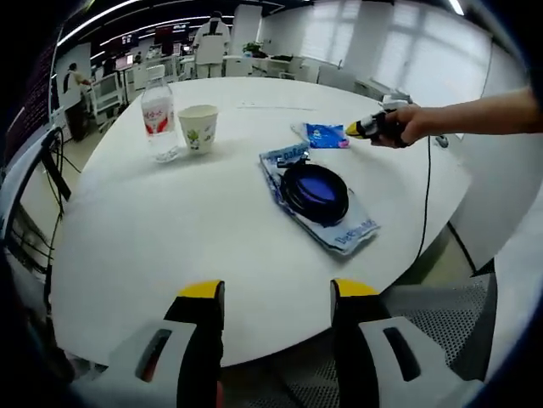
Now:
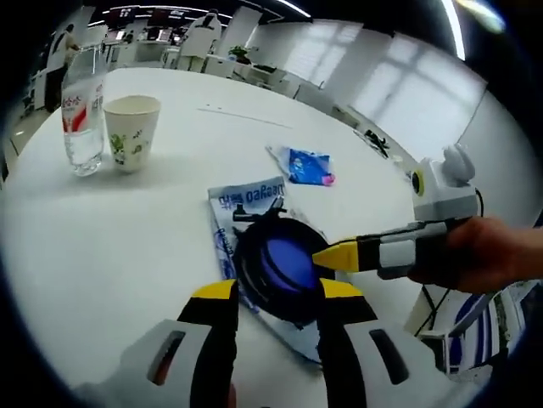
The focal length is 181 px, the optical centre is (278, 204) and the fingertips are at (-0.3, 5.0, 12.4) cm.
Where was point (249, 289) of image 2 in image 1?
[292, 205]
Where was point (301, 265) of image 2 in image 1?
[324, 188]
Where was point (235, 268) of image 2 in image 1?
[281, 193]
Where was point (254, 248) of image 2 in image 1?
[292, 181]
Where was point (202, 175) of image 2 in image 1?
[252, 149]
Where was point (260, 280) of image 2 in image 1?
[298, 199]
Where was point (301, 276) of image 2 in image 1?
[325, 194]
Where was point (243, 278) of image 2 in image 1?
[287, 199]
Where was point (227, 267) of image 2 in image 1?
[277, 194]
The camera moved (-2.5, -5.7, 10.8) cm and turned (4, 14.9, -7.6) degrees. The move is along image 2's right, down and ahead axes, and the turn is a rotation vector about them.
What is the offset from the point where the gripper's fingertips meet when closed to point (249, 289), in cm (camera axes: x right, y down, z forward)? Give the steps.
Match in image 1: (292, 205)
Lens distortion: too large to triangulate
Depth ≈ 13.8 cm
Right of the camera ≈ -2.4 cm
Down from the camera ≈ 7.1 cm
Offset = (right, down, depth) - fingertips = (-2.4, 7.1, 13.8) - (-0.3, 5.0, 12.4) = (-2.1, 2.1, 1.4) cm
If I closed now, would that point be between the fingertips? no
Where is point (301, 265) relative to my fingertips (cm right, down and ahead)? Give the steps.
Match in image 1: (324, 188)
Lens distortion: small
Corrected for the turn = (324, 188) rotated by (-4, -14.9, 7.6) degrees = (277, 204)
Shift in y = 204 - 265 = -61 px
Pixels from centre = 204 - 204 = 0 px
Depth = (focal length * move down - pixels from centre * move ahead) / shift = (181 * (-5.7) - 0 * 10.8) / (-61) = (-1031.7 - 0) / (-61) = -1031.7 / (-61) = 16.9 cm
Right of the camera ≈ 2.3 cm
Down from the camera ≈ 6.0 cm
Offset = (right, down, depth) - fingertips = (2.3, 6.0, 16.9) - (-0.3, 5.0, 12.4) = (2.6, 1.0, 4.5) cm
If I closed now, would that point be between the fingertips? no
